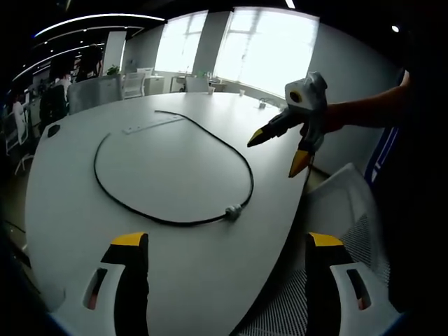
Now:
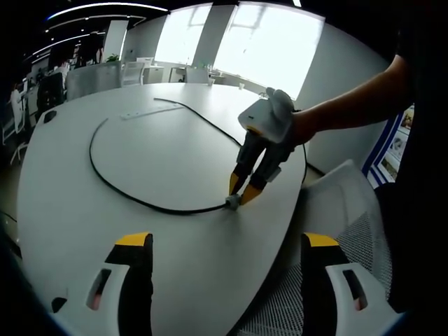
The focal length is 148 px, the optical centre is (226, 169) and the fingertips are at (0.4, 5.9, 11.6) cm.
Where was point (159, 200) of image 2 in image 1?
[161, 213]
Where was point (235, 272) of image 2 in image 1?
[235, 278]
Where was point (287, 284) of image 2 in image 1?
[288, 289]
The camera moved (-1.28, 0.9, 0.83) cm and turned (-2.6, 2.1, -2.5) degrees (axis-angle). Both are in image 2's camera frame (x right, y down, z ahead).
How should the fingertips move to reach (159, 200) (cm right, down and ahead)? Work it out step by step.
Match in image 1: (161, 213)
Lens distortion: small
Without the rotation = (161, 213) rotated by (2.6, -2.1, 2.5) degrees = (154, 203)
Shift in x = 154 - 159 = -5 px, too small to triangulate
Depth ≈ 23.7 cm
Right of the camera ≈ -11.6 cm
Down from the camera ≈ 5.4 cm
Offset = (right, down, depth) - fingertips = (-11.6, 5.4, 23.7) - (0.4, 5.9, 11.6) = (-12.0, -0.5, 12.1) cm
If I closed now, would that point be between the fingertips? no
